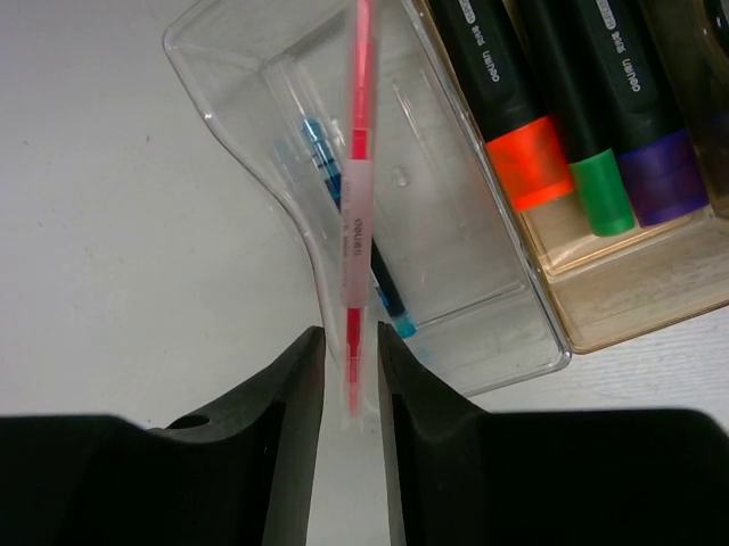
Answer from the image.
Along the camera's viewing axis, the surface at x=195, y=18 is 21 centimetres out.
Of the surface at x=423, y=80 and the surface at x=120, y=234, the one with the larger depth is the surface at x=120, y=234.
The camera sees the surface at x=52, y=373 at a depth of 28 centimetres.
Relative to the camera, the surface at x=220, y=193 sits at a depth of 23 centimetres.
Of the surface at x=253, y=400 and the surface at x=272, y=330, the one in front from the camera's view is the surface at x=253, y=400.
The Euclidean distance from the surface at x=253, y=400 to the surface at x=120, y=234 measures 20 centimetres.
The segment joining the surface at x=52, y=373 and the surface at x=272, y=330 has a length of 16 centimetres.
